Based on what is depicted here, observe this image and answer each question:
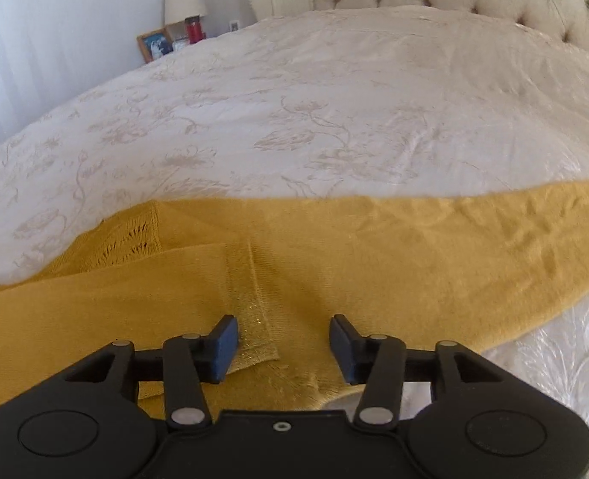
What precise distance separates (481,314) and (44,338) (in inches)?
10.25

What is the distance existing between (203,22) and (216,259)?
4.910ft

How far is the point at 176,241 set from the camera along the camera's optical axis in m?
0.200

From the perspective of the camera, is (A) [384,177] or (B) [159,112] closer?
(A) [384,177]

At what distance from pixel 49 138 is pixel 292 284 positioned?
0.507 meters

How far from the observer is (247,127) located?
33.3 centimetres

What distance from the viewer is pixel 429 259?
18.0 centimetres

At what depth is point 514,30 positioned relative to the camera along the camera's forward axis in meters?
0.481

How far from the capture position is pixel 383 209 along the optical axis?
0.211 m

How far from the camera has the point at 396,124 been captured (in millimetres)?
316

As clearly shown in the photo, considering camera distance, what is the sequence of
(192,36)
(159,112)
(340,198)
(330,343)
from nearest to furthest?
(330,343) < (340,198) < (159,112) < (192,36)

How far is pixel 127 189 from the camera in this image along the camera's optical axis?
0.862ft

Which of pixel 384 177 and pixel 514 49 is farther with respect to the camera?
pixel 514 49

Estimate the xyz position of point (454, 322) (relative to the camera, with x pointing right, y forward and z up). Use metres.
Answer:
(0.084, 0.148, -0.042)

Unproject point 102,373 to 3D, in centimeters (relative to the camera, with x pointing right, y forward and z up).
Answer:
(-5.5, 7.4, -3.9)

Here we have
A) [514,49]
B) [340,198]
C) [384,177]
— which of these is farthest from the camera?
[514,49]

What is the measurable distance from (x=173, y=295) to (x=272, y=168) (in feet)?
0.469

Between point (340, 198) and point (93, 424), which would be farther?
point (340, 198)

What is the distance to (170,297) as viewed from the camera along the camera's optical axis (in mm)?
164

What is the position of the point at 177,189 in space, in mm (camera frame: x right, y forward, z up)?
(-98, 251, 42)

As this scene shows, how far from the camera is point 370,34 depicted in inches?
23.12

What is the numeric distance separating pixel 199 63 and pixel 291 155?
18.74 inches

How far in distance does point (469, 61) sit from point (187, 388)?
2.215 feet
